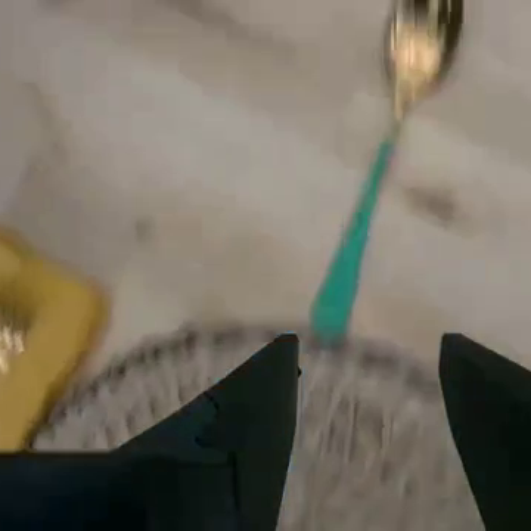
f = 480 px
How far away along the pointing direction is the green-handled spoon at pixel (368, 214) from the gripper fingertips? Approximately 0.162 m.
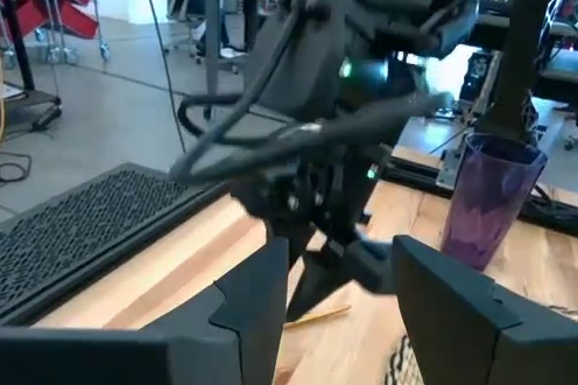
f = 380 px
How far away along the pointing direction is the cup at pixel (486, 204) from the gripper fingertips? Approximately 0.300 m.
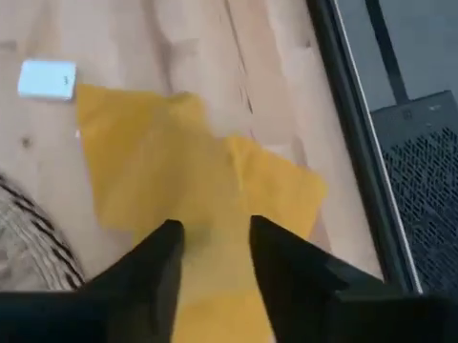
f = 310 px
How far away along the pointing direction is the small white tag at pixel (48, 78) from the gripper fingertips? Approximately 0.198 m.
